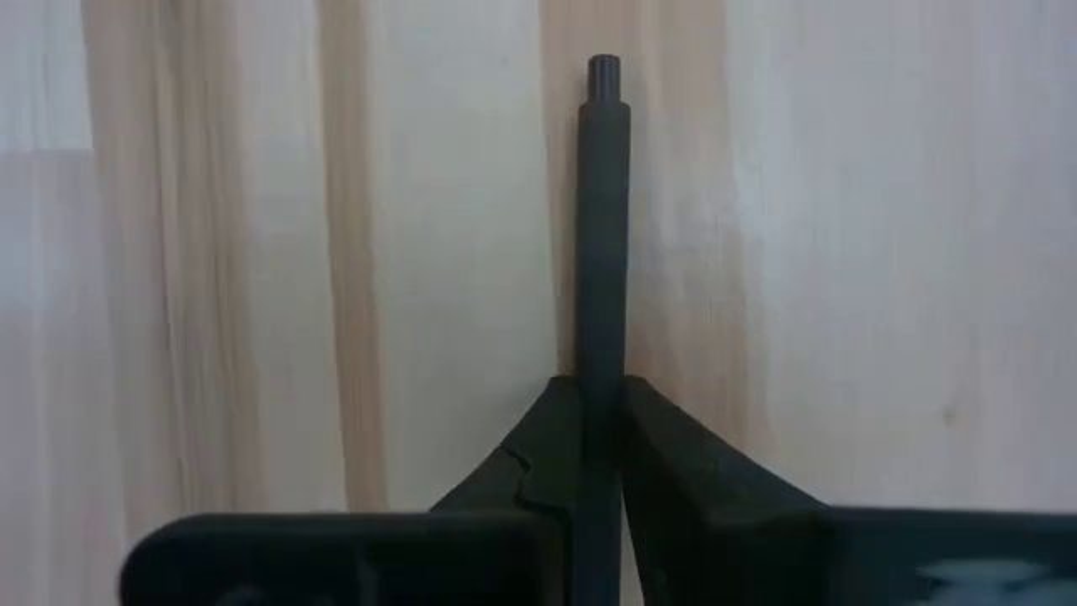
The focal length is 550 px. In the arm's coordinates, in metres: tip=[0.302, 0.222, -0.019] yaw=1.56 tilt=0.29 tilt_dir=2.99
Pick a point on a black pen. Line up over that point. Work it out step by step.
Black pen: pixel (601, 236)
Going straight down, the gripper lands at: (592, 399)
Error right in the image ≈ 0.000 m
Error up in the image ≈ 0.032 m
Image right, in the arm's axes = (cos(yaw), sin(yaw)) = (cos(1.56), sin(1.56)) = (0.011, 1.000)
Image up, in the arm's axes = (-sin(yaw), cos(yaw)) = (-1.000, 0.011)
Move = error right × image right + error up × image up = 0.000 × (0.011, 1.000) + 0.032 × (-1.000, 0.011) = (-0.032, 0.000) m
Target = tip + move = (0.302, 0.222) + (-0.032, 0.000) = (0.270, 0.222) m
Length of the move = √((-0.032)² + 0.000²) = 0.032 m
Lined up already (within 0.02 m)? 0.032 ≥ 0.02, so no
